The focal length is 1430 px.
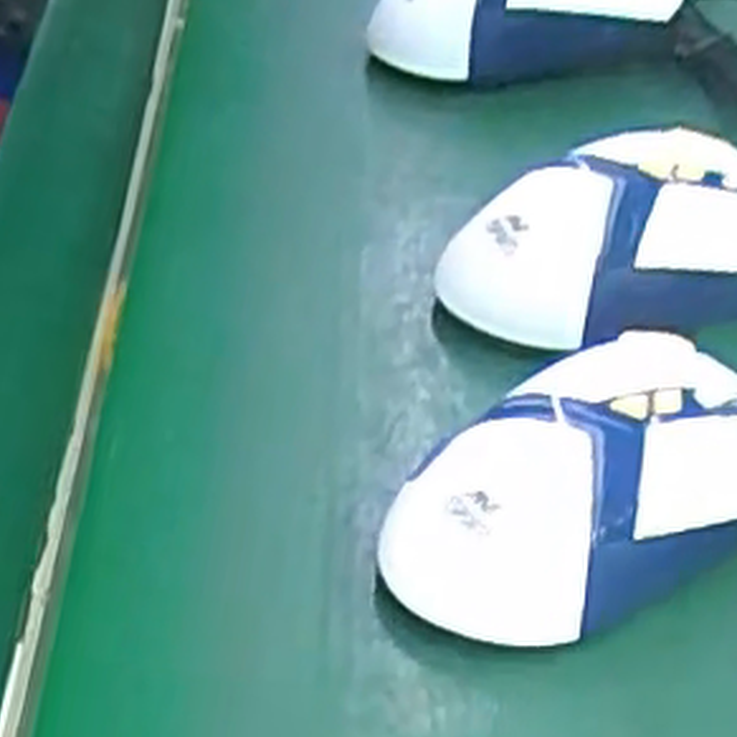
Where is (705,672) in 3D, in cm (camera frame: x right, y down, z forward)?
(8.6, 7.7, 35.9)

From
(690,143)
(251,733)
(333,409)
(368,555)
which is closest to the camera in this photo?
(251,733)

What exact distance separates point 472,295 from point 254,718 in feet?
0.53

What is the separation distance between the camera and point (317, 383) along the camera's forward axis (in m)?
0.46

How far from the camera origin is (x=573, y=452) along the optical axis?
36.1cm

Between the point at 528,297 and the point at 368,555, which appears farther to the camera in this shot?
the point at 528,297

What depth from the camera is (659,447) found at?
36.8 centimetres

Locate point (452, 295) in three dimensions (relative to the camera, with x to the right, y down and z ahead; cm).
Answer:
(2.6, -2.3, 45.8)

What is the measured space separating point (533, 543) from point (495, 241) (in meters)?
0.13

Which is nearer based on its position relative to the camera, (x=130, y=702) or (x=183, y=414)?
(x=130, y=702)

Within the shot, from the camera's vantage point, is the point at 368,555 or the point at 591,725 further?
the point at 368,555

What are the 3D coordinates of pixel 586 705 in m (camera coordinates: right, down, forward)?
(0.054, 0.084, 0.352)

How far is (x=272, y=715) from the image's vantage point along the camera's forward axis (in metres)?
0.35

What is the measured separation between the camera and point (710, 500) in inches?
14.50

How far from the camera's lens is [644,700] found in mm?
352

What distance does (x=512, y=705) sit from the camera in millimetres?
352

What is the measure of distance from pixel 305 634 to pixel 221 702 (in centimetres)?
2.8

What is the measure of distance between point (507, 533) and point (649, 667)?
0.05 metres

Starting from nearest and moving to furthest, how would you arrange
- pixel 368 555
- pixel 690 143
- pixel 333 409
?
1. pixel 368 555
2. pixel 333 409
3. pixel 690 143

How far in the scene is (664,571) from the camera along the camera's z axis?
368 millimetres

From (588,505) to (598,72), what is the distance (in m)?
0.28

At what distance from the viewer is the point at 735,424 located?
38.8 centimetres

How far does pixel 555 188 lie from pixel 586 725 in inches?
7.16
